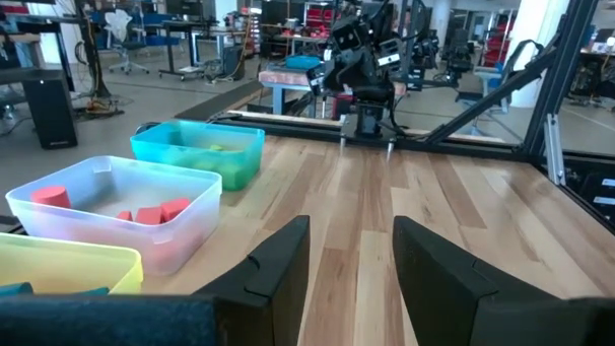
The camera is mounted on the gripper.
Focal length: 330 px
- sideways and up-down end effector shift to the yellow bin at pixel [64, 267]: left: 225 millimeters and down: 106 millimeters
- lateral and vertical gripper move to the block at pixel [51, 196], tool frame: left: 295 millimeters and down: 79 millimeters
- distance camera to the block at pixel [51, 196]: 335 millimeters
